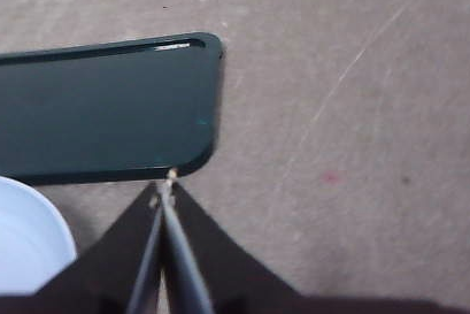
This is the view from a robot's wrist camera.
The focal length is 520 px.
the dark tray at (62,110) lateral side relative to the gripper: left
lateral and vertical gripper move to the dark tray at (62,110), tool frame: left by 7 cm; down by 8 cm
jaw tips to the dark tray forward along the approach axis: 24 cm
